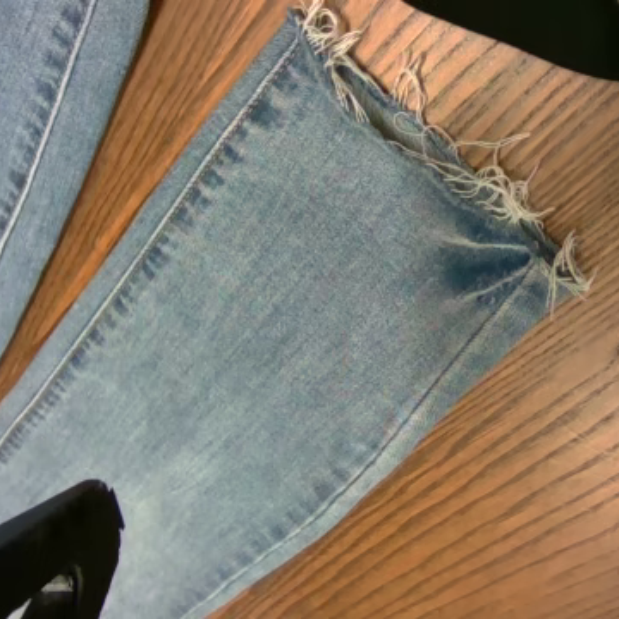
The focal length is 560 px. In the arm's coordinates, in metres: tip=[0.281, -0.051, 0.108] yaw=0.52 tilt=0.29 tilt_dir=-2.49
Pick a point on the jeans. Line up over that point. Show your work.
Jeans: at (320, 284)
Going straight down, the gripper lands at: (475, 261)
Error right in the picture ~ -0.059 m
Error up in the picture ~ -0.017 m
Picture right, in the arm's axes = (cos(yaw), sin(yaw)) = (cos(0.52), sin(0.52)) = (0.868, 0.497)
Picture up, in the arm's axes = (-sin(yaw), cos(yaw)) = (-0.497, 0.868)
Move = error right * picture right + error up * picture up = -0.059 * (0.868, 0.497) + (-0.017) * (-0.497, 0.868) = (-0.043, -0.044) m
Goal = tip + move = (0.281, -0.051) + (-0.043, -0.044) = (0.238, -0.095) m
Distance to move = sqrt((-0.043)**2 + (-0.044)**2) = 0.062 m
Already lined up (within 0.02 m)? 0.062 >= 0.02, so no
